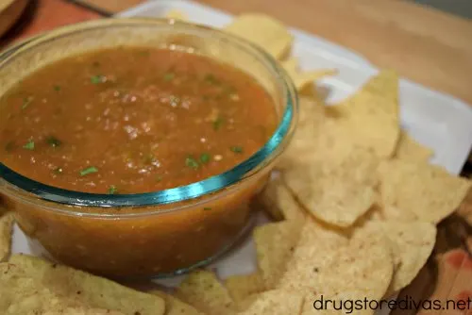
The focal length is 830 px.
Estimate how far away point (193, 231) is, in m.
0.366
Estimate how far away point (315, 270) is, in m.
0.378
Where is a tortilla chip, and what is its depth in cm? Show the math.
Pixel: (342, 267)
Endpoints: (283, 275), (392, 260)
Size in the image = sqrt((392 - 283)^2 + (275 - 260)^2) = 110 px
Real size ≈ 5.0 cm
Distance from the camera = focal length * real size / size in the image = 830 * 5.0 / 110 = 37.7 cm
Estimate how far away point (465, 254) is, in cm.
40.5
